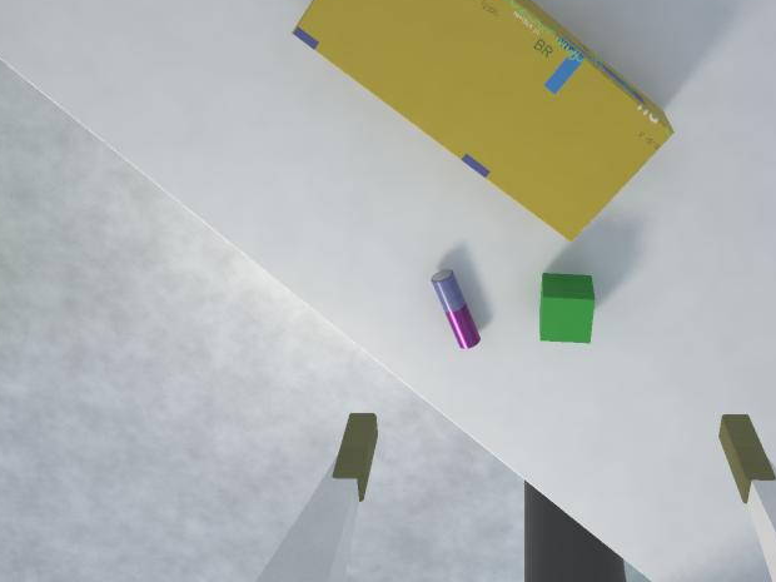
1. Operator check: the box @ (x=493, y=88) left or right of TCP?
To bring the tool in line with the box @ (x=493, y=88), nudge it left.
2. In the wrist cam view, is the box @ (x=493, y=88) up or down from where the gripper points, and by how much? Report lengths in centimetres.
Viewed through the wrist-mounted camera, the box @ (x=493, y=88) is displaced vertically from the gripper's boresight by 1.6 cm up.
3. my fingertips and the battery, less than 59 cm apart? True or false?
true
